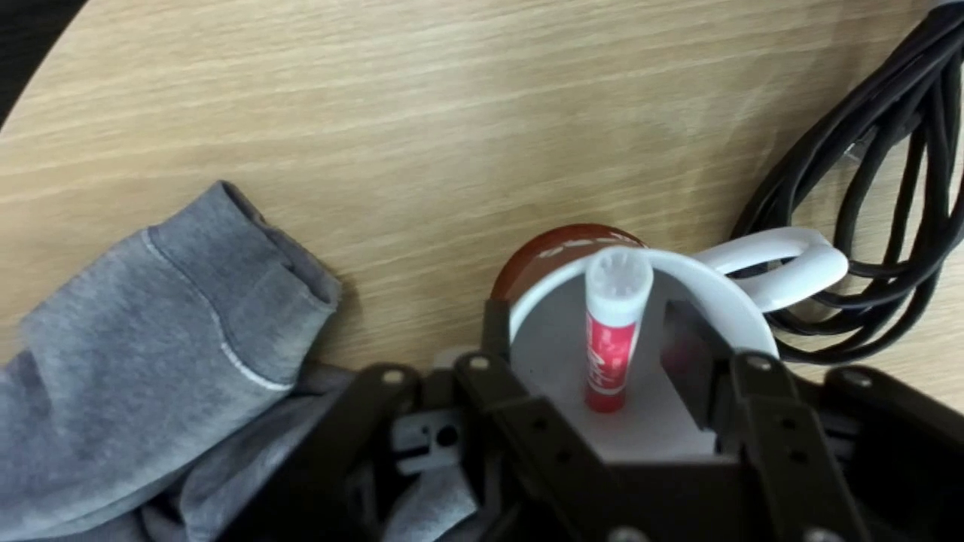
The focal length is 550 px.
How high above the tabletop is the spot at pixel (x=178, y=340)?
3.7 cm
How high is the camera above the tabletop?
25.4 cm
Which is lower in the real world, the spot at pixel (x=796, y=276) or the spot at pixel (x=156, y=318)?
the spot at pixel (x=156, y=318)
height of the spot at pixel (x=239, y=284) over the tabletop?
2.9 cm
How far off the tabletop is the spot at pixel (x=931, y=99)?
2.8 cm
